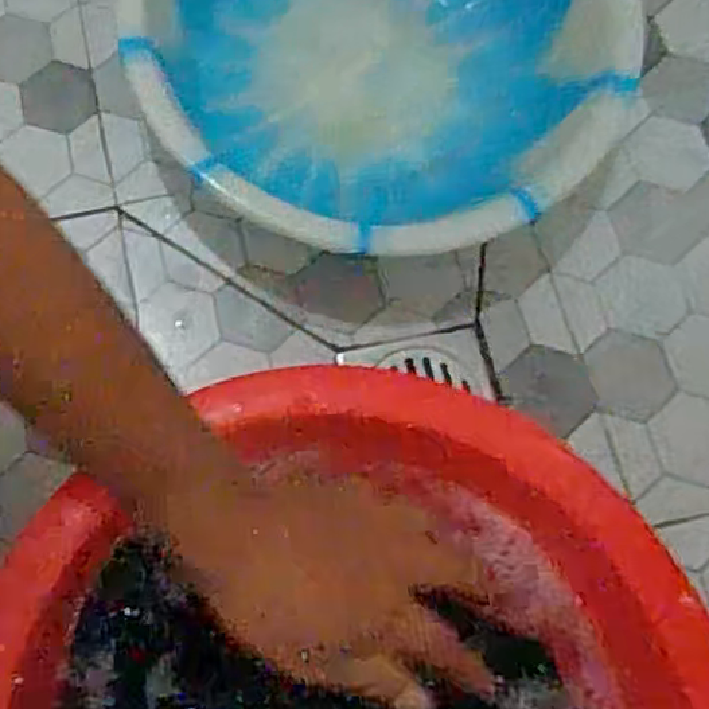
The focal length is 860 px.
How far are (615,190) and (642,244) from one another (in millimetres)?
44

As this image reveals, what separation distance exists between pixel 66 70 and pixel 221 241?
191 millimetres

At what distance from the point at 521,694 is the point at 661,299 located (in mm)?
294

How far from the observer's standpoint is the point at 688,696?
0.542 m

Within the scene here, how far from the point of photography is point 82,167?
62.9cm

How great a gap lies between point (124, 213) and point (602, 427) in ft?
1.219

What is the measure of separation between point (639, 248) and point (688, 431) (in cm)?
13.2

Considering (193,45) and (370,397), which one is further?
(193,45)

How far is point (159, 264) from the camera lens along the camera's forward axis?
627 mm

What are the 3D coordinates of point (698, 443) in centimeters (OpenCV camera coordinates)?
(22.9, 5.4, 65.8)

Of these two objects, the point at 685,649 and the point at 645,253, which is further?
the point at 645,253

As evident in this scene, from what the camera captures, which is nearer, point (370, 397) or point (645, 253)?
point (370, 397)

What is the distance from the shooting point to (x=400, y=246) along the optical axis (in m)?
0.539

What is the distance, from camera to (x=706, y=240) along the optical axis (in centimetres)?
68.5

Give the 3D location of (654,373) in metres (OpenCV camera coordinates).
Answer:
(0.205, 0.007, 0.663)

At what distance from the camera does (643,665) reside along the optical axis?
543mm

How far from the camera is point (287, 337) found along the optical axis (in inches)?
24.77

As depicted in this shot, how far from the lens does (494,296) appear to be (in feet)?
2.123

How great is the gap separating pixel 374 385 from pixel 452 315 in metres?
0.146

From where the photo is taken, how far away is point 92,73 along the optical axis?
2.083ft

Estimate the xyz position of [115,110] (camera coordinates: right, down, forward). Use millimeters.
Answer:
(-186, -190, 633)
